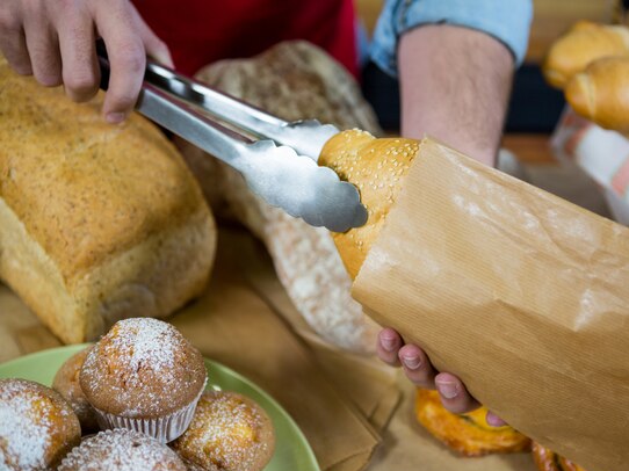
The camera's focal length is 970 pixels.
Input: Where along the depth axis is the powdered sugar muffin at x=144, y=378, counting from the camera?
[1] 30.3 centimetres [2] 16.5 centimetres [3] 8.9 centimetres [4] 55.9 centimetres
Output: 4
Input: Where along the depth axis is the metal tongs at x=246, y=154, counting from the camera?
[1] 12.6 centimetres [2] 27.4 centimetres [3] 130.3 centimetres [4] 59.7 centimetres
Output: 4
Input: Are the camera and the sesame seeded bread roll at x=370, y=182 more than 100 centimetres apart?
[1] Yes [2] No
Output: 2
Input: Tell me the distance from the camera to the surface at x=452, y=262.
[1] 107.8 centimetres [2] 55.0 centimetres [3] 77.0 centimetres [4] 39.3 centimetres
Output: 2
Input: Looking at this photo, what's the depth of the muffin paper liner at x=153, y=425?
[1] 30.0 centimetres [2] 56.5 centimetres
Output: 2
